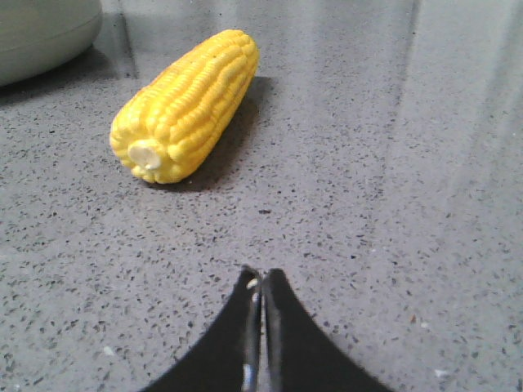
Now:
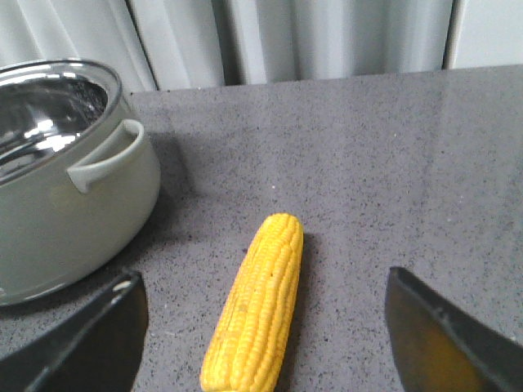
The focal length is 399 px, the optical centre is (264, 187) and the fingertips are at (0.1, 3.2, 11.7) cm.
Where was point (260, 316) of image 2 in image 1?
[194, 78]
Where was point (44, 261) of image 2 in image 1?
out of view
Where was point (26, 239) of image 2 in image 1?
out of view
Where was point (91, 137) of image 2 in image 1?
out of view
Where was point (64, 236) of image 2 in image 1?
out of view
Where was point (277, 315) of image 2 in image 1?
[216, 87]
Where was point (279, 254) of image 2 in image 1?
[226, 47]
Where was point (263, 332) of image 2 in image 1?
[197, 90]
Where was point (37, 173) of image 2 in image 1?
out of view
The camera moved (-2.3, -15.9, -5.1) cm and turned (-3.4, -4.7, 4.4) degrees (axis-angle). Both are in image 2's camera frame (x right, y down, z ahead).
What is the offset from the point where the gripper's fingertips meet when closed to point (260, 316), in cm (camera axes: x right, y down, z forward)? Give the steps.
Same point in image 1: (194, 78)
Lens distortion: small
Without the rotation = (194, 78) rotated by (3.4, 4.7, -4.4) degrees = (217, 58)
Disparity in y = 58 - 316 = -258 px
Pixels from centre = 58 - 187 = -129 px
Depth = (focal length * move down - pixels from centre * move ahead) / disparity = (399 * (-15.9) - (-129) * (-5.1)) / (-258) = (-6344.1 - 657.9) / (-258) = -7002 / (-258) = 27.1 cm
Right of the camera = (x - centre x) * depth / focal length = (260 - 264) * 27.1 / 399 = -0.3 cm
Down from the camera = (y - centre y) * depth / focal length = (316 - 187) * 27.1 / 399 = 8.8 cm
From the fingertips = (right, down, depth) - fingertips = (-0.3, 8.8, 27.1) - (0.1, 3.2, 11.7) = (-0.4, 5.6, 15.4) cm
Would the fingertips close on that exact spot? no
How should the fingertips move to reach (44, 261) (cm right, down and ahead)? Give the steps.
Same point in image 1: out of view, so can't triangulate
Estimated depth ≈ 32.0 cm
Right of the camera = (x - centre x) * depth / focal length = (44 - 264) * 32.0 / 399 = -17.6 cm
Down from the camera = (y - centre y) * depth / focal length = (261 - 187) * 32.0 / 399 = 5.9 cm
From the fingertips = (right, down, depth) - fingertips = (-17.6, 5.9, 32.0) - (0.1, 3.2, 11.7) = (-17.7, 2.7, 20.3) cm
Would the fingertips close on that exact spot? no
